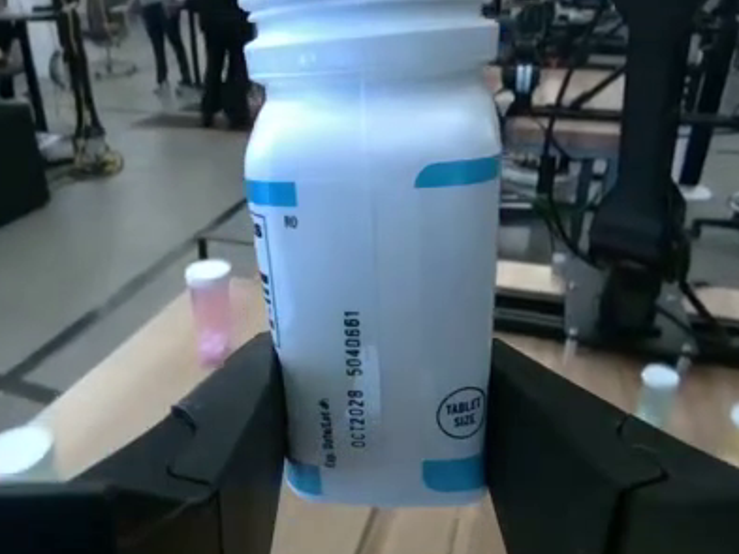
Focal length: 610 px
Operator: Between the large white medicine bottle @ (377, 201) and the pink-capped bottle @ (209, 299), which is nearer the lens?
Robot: The large white medicine bottle
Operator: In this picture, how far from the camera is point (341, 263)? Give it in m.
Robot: About 0.08 m
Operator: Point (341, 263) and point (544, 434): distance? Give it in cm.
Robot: About 3 cm
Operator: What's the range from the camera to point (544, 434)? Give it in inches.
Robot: About 3 in
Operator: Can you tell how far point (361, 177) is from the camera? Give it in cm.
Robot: About 8 cm
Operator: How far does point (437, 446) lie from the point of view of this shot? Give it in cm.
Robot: About 9 cm
